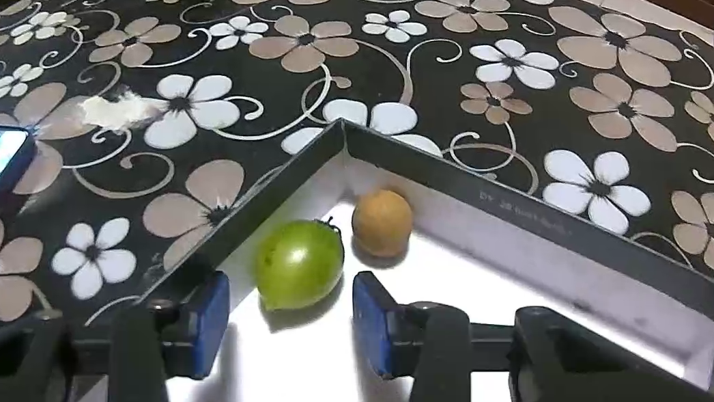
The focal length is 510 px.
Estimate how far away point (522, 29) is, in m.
0.321
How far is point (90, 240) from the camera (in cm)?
22.5
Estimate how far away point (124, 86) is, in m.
0.316
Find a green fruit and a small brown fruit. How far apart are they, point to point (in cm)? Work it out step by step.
Green fruit: at (298, 262), depth ≈ 17.2 cm
Small brown fruit: at (381, 218), depth ≈ 18.8 cm
Offset in the image plane ≈ 3.4 cm
Depth offset = 18.8 - 17.2 = 1.6 cm
Distance = √(offset in the image plane² + depth offset²) = √(3.4² + 1.6²) = 3.8 cm
